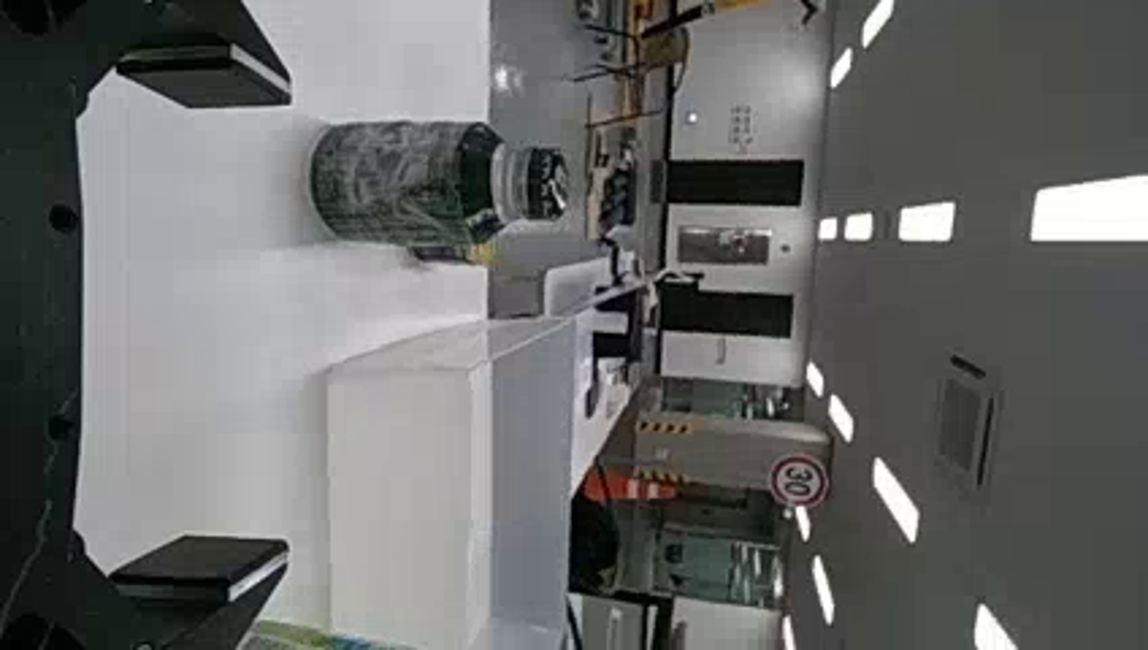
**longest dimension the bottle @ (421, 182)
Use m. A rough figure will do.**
0.14 m

